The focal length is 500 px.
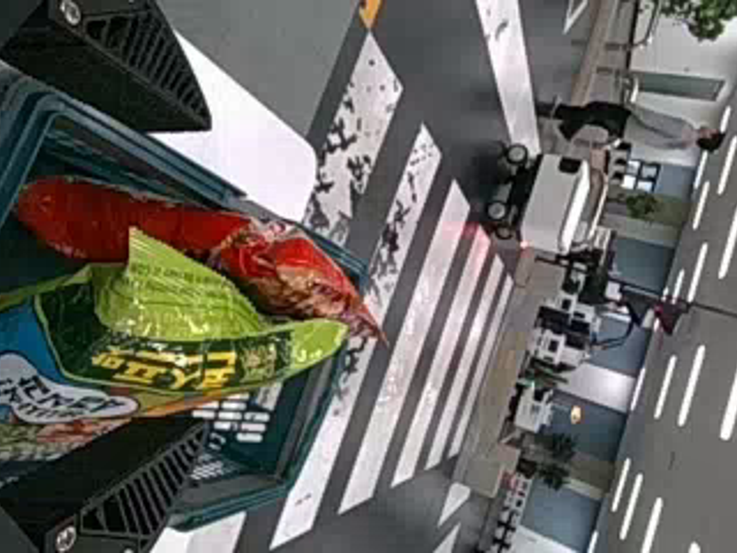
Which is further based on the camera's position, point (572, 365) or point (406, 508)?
point (572, 365)

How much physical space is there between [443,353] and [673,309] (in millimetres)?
3151

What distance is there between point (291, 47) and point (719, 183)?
1122.3 centimetres

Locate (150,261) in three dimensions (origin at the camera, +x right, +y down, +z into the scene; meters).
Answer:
(-0.082, -0.006, 0.194)

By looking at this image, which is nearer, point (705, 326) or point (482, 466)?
point (482, 466)

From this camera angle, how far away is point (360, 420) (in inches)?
117.63

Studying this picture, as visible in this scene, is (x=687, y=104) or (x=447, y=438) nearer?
(x=447, y=438)

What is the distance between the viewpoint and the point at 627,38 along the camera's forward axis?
7828mm

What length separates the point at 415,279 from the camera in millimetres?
3145

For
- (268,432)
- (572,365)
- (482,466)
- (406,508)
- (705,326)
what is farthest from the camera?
(572,365)

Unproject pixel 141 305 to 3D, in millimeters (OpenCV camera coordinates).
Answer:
(-86, 11, 194)

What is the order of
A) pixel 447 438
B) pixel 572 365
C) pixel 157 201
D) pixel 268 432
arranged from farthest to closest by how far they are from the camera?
pixel 572 365, pixel 447 438, pixel 268 432, pixel 157 201

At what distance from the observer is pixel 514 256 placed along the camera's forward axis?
5.885m

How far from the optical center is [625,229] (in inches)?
530.55

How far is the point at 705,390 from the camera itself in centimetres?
646.9

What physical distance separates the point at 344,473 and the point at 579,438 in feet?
39.728

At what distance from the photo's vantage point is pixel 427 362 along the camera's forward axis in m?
3.875

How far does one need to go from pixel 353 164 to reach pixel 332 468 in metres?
1.710

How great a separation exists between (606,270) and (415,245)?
739.9 cm

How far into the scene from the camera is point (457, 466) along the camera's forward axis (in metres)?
6.207

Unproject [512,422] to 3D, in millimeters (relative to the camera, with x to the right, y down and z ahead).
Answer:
(2522, 2560, 8596)

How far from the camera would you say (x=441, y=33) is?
8.227ft

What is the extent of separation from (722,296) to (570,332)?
2551mm
